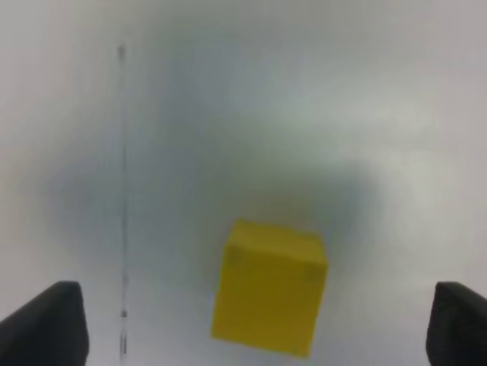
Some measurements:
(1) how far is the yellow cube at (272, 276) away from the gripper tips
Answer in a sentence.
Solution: The gap between the jaw tips and the yellow cube at (272, 276) is about 5.8 centimeters.
